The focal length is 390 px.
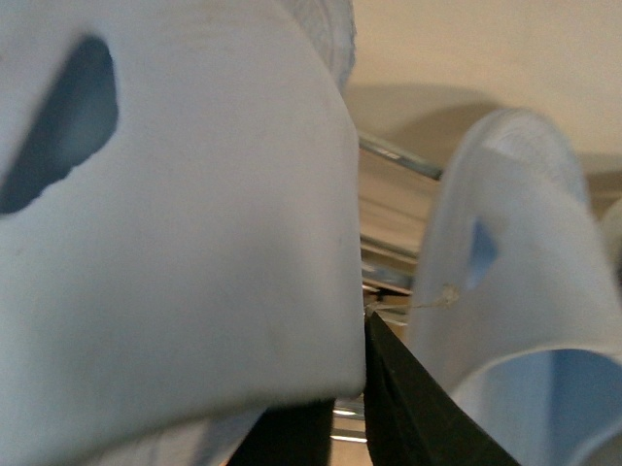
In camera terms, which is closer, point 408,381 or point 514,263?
point 408,381

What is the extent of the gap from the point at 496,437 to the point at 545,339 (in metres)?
0.07

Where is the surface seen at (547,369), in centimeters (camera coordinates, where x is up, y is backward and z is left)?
(-6.4, -18.6, -11.5)

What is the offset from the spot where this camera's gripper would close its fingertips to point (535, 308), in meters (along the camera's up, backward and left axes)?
(-0.002, -0.028, -0.066)

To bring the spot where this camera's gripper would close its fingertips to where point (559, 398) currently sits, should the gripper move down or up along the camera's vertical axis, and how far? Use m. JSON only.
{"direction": "down", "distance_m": 0.054}

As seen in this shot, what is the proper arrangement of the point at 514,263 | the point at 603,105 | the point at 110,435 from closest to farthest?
the point at 110,435, the point at 514,263, the point at 603,105

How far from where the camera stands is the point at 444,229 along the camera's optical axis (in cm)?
16.9

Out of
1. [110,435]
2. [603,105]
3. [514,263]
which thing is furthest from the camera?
[603,105]

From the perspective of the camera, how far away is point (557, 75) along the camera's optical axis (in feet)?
0.57

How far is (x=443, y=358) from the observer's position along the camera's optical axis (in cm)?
14.4

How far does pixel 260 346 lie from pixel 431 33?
0.520 feet

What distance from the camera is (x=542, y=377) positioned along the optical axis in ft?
0.60

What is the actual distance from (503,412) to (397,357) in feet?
0.42

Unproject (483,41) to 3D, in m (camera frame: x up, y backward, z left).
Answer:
(0.085, -0.165, -0.074)

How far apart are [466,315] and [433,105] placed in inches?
4.80

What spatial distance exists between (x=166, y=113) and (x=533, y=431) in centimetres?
19.9

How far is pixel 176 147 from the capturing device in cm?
7.0

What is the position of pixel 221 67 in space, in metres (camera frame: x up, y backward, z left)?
(0.034, -0.078, 0.018)

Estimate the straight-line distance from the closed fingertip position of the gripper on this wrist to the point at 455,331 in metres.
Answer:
0.06

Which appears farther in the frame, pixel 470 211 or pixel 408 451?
pixel 470 211

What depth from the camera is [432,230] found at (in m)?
0.17

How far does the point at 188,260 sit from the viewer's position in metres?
0.06

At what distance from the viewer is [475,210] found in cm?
16.1

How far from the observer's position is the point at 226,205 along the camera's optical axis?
6.9 centimetres

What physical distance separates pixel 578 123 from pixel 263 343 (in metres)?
0.22

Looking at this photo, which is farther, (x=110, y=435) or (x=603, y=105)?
(x=603, y=105)

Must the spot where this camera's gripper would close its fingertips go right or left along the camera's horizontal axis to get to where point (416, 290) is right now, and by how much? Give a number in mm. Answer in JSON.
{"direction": "right", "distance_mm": 37}
